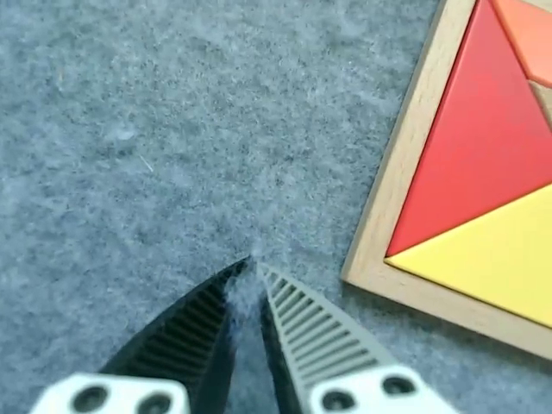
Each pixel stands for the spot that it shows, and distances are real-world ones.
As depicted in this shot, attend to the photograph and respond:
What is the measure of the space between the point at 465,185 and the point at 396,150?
0.025 meters

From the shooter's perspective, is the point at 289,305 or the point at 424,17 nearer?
the point at 289,305

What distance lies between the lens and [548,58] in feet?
0.432

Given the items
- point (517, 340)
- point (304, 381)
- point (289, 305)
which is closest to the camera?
point (304, 381)

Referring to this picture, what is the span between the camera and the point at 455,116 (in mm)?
129

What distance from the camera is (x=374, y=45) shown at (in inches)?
5.48

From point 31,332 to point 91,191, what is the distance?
0.049 metres

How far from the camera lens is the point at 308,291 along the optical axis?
0.109 meters

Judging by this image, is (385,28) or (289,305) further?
(385,28)

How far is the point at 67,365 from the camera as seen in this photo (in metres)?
0.127

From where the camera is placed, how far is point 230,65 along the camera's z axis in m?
0.136

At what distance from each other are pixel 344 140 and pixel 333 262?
0.140 ft

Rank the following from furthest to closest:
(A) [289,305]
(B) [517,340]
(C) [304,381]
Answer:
1. (B) [517,340]
2. (A) [289,305]
3. (C) [304,381]

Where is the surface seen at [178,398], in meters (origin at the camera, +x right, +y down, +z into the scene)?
(-0.017, 0.035, 0.071)

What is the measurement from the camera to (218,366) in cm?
9.3

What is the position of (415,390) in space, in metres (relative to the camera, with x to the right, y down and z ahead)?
(0.026, 0.034, 0.072)

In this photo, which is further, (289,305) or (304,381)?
(289,305)

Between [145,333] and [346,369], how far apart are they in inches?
1.81

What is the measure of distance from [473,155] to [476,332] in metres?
0.060

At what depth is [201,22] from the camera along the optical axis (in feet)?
0.448

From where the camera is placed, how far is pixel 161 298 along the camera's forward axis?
13.1 centimetres

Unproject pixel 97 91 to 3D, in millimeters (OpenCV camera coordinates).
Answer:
(-60, -39, 133)

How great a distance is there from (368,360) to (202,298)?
0.154 ft
